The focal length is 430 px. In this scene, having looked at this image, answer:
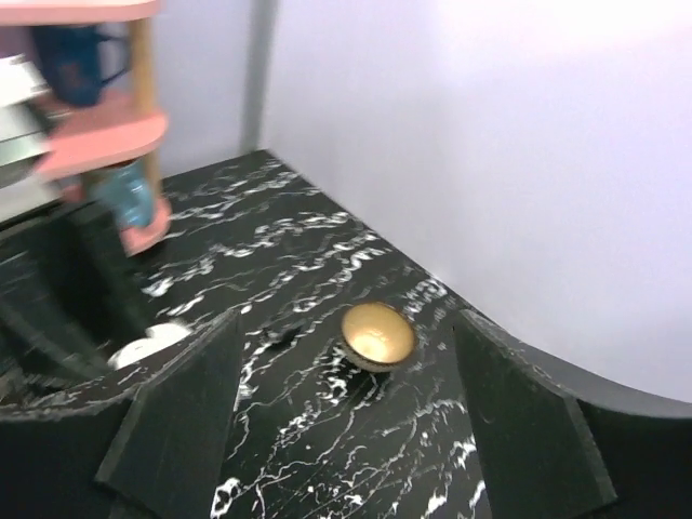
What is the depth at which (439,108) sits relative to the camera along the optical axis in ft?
2.209

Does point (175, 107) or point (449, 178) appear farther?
point (175, 107)

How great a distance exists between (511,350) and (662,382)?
69.3 centimetres

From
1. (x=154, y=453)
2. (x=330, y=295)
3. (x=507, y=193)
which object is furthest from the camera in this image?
(x=330, y=295)

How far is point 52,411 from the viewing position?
6.5cm

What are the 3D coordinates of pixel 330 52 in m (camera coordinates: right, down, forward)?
(-0.036, -0.382, 0.761)

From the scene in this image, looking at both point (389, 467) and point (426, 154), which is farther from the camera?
point (426, 154)

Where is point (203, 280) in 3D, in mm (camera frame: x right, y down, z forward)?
(-230, 26, 665)

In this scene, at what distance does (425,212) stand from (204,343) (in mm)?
696

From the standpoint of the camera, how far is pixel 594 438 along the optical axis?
6.1cm

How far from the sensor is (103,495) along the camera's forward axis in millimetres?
68

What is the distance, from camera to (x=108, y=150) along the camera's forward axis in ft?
1.723

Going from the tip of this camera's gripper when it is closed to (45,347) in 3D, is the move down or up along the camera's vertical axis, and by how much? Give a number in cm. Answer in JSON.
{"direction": "down", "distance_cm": 2.1}

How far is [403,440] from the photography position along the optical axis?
561mm

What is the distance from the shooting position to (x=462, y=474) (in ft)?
1.799

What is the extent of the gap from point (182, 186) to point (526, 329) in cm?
68.9

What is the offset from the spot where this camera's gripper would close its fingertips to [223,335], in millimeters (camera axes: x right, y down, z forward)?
(-36, 2, -25)

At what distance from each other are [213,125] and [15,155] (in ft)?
2.526

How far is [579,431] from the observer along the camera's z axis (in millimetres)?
65

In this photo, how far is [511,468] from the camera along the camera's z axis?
0.309 feet

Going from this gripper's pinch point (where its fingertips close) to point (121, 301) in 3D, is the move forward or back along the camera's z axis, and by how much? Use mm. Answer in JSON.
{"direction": "forward", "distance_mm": 90}

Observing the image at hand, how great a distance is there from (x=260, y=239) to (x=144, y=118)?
0.268 meters

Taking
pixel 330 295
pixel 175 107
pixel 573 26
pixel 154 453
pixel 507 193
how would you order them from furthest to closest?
pixel 175 107, pixel 330 295, pixel 507 193, pixel 573 26, pixel 154 453

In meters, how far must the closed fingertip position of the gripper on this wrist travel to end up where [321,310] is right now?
0.541

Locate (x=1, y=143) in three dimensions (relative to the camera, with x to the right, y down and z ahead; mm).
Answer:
(-142, -49, 170)

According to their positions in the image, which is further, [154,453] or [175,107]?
[175,107]

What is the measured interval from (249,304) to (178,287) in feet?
0.358
